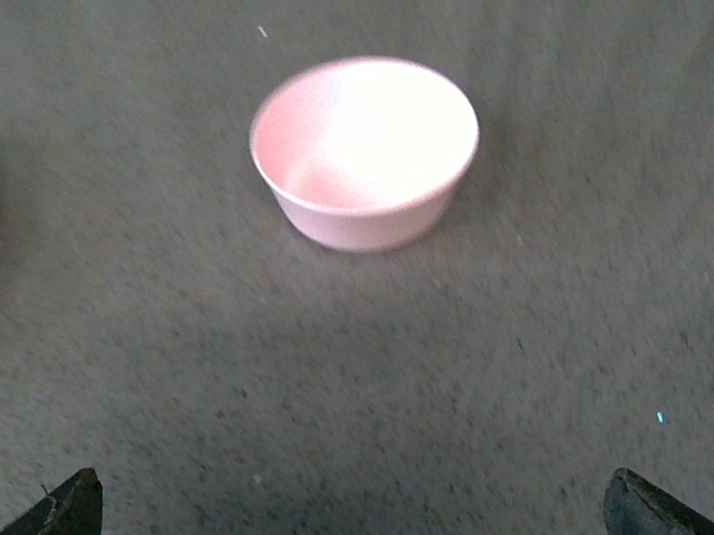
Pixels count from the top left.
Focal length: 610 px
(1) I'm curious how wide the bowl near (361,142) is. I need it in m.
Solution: Roughly 0.119 m.
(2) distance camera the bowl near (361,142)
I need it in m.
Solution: Roughly 0.381 m.
